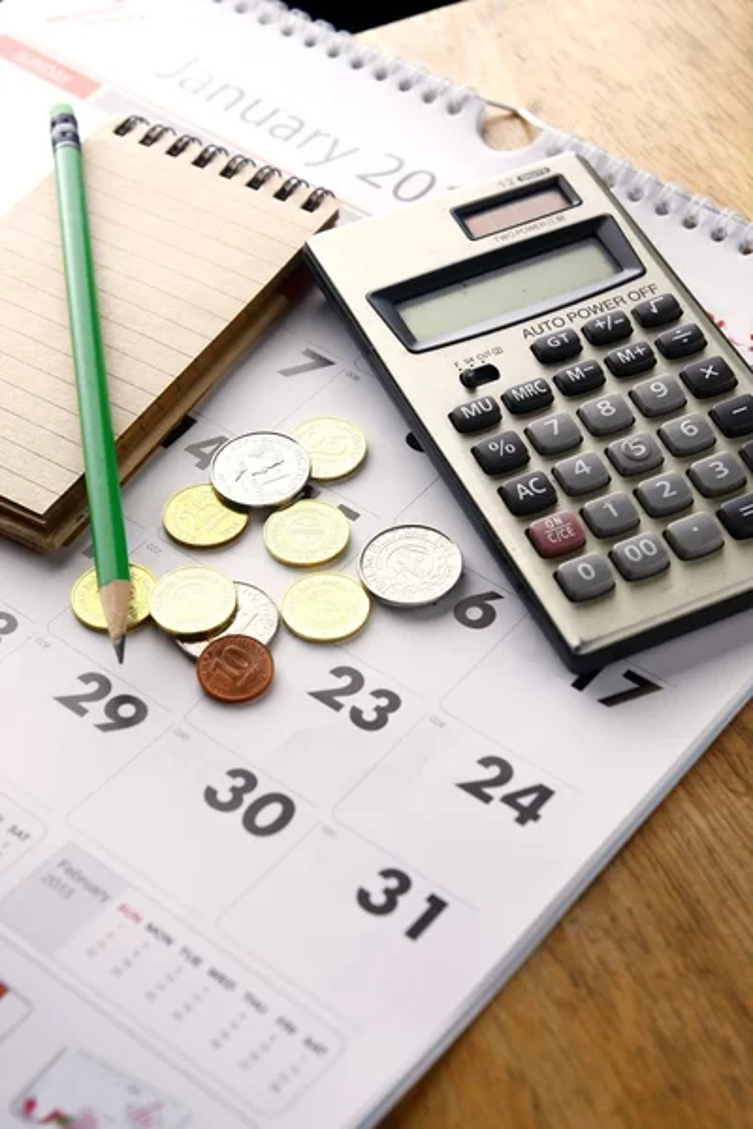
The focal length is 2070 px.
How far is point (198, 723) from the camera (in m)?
0.455
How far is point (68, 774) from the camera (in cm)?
44.7
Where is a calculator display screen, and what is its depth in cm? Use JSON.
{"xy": [507, 288], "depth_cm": 51.5}
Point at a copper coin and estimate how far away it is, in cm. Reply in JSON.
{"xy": [234, 668], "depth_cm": 46.0}
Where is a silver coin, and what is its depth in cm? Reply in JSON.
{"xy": [409, 565], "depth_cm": 48.0}
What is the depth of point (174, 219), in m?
0.543
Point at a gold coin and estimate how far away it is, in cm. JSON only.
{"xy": [324, 608], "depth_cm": 47.3}
